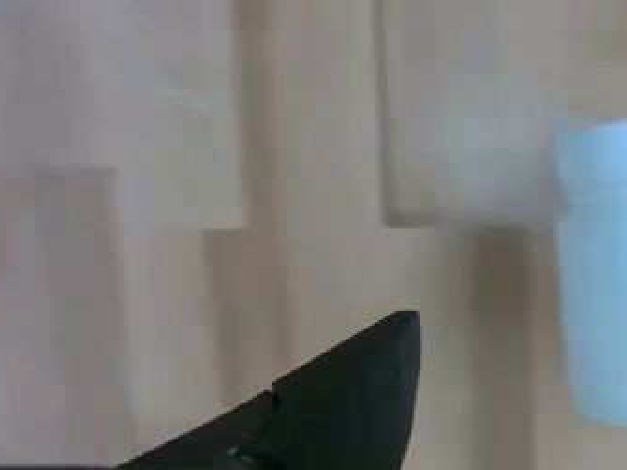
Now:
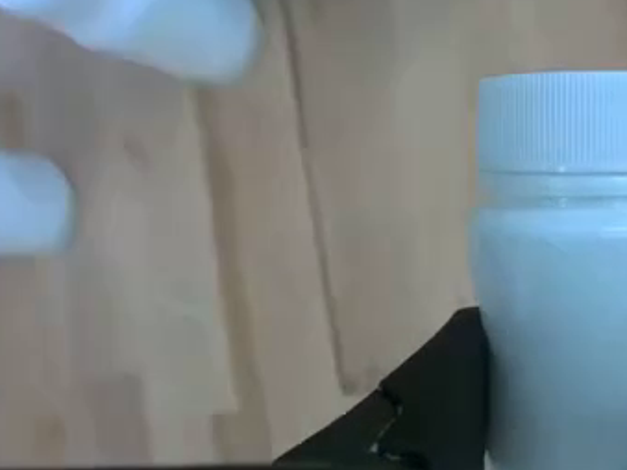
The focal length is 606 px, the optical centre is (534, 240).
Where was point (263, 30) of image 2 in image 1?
out of view
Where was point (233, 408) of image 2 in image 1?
[238, 223]
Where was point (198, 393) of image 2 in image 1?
[193, 202]
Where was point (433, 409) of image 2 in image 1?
on the gripper
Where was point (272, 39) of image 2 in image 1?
out of view
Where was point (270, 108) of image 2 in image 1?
out of view
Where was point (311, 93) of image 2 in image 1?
out of view
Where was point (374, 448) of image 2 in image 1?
on the gripper
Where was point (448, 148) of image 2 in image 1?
out of view
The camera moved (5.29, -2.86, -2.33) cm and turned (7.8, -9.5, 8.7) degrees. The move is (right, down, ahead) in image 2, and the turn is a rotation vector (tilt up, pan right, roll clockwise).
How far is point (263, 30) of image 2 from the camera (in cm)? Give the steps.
In image 1: out of view, so can't triangulate
Depth by eye ≈ 22.0 cm
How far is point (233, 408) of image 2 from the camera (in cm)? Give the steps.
In image 1: (238, 223)
Lens distortion: small
With the camera's turn undone = (238, 223) rotated by (-7.8, 9.5, -8.7) degrees = (359, 339)
Shift in x = 359 - 233 = 126 px
Pixels from centre = 359 - 534 = -175 px
Depth = (focal length · move right - pixels from centre · move ahead) / shift = (606 · 5.29 - (-175) · (-2.33)) / 126 = (3205.74 - 407.75) / 126 = 2797.99 / 126 = 22.2 cm
